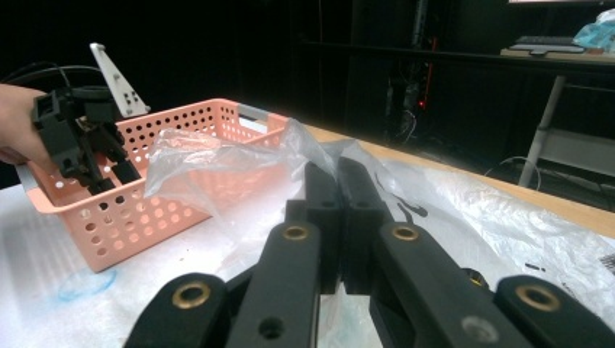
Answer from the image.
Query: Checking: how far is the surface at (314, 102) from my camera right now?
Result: I'd estimate 1.54 m.
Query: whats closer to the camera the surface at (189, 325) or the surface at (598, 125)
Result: Looks like the surface at (189, 325).
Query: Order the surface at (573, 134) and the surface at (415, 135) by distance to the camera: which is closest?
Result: The surface at (573, 134) is closer.
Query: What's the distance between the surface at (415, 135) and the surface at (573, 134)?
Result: Straight line: 0.80 m.
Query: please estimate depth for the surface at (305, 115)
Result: Close to 1.53 m.
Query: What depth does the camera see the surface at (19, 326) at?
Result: It's about 0.26 m away.
